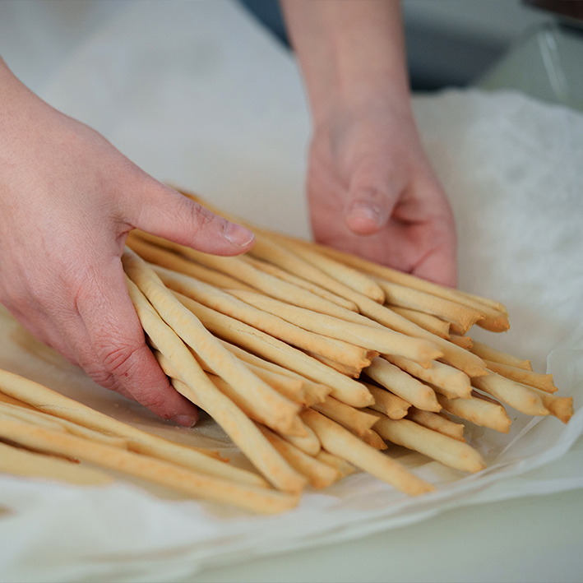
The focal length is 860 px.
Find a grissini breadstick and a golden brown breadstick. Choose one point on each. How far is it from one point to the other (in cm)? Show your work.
Grissini breadstick: at (265, 320), depth ≈ 43.0 cm
Golden brown breadstick: at (346, 330), depth ≈ 41.1 cm
Offset across the image ≈ 4.0 cm
Depth offset = 43.0 − 41.1 = 1.9 cm
Distance = √(offset across the image² + depth offset²) = √(4.0² + 1.9²) = 4.4 cm
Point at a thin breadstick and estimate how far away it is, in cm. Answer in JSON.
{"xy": [254, 278], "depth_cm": 46.6}
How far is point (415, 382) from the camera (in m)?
0.40
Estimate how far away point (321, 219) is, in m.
0.62
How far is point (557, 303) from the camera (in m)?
0.53
